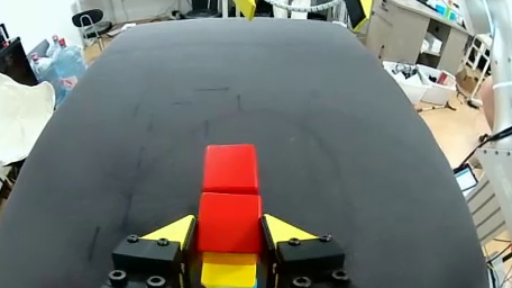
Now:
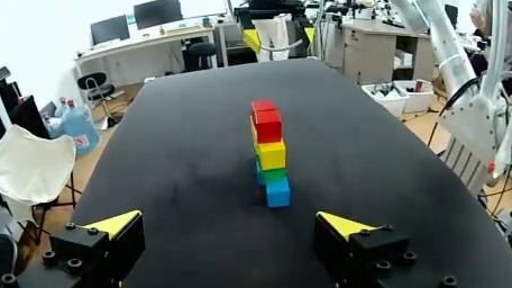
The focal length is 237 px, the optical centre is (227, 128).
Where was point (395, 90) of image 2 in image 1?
[418, 75]
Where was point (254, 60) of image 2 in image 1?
[270, 13]
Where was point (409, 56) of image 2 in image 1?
[438, 43]
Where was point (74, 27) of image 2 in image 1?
out of view
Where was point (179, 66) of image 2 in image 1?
[187, 6]
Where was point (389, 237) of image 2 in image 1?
on the gripper
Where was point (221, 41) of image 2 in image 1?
out of view
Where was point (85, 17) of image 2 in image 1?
out of view
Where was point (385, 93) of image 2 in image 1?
[407, 76]
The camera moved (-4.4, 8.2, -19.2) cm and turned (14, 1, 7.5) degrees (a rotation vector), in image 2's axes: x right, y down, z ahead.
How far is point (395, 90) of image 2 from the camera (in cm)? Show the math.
In image 1: (418, 75)
Lens distortion: too large to triangulate
Depth ≈ 180.9 cm
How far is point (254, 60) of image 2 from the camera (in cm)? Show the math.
In image 1: (270, 13)
Lens distortion: too large to triangulate
Depth ≈ 283.0 cm
